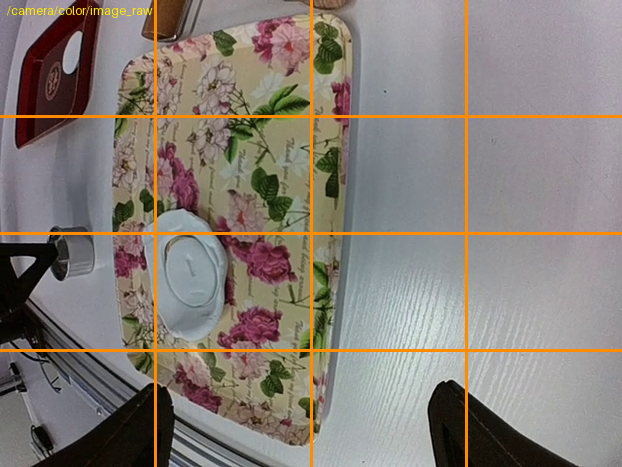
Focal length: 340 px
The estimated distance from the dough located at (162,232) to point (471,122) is 23.2 cm.
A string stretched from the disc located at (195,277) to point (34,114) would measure 42.1 cm.
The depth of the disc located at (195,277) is 23.8 cm.
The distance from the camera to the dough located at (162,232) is 25.3 cm.
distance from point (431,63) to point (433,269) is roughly 11.5 cm
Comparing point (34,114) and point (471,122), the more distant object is point (34,114).
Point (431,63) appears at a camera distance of 16.0 cm.
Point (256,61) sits 20.3 cm from the camera.
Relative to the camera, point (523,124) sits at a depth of 14.4 cm.
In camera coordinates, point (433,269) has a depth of 17.6 cm.
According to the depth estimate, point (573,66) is 12.5 cm from the camera.
